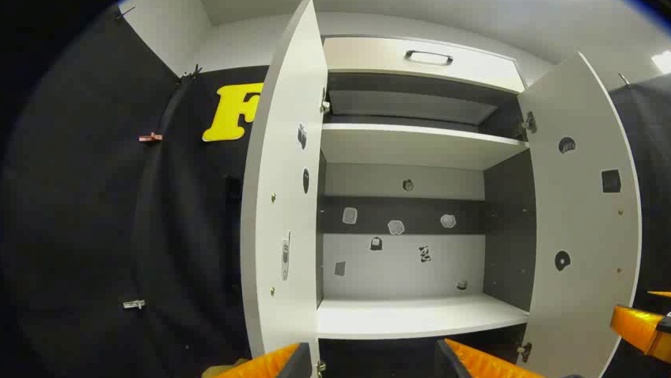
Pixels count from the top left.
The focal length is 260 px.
- Distance from camera: which is greater, the spot at (532, 299) or the closed drawer located at (426, 57)?
A) the closed drawer located at (426, 57) B) the spot at (532, 299)
- A
- Distance from camera: which is greater, the white shoe cabinet located at (411, 318) or the spot at (297, 201)?
A) the spot at (297, 201) B) the white shoe cabinet located at (411, 318)
- B
- Distance from camera: which is greater, the spot at (335, 40) or the spot at (353, 163)?
A) the spot at (353, 163) B) the spot at (335, 40)
- A
- Distance from camera: which is greater, the spot at (469, 232) or the spot at (547, 166)?
A) the spot at (547, 166) B) the spot at (469, 232)
- B
- please estimate depth for the spot at (354, 92)
A) 8 inches B) 5 inches C) 24 inches D) 14 inches
- C
- what's the real distance the closed drawer located at (426, 57) to the white shoe cabinet located at (411, 318)
A) 27 inches B) 55 inches
- A
- How much distance lies between the spot at (353, 163) and the spot at (547, 166), point to point?
A) 46 inches B) 10 inches C) 100 inches D) 21 inches
- D
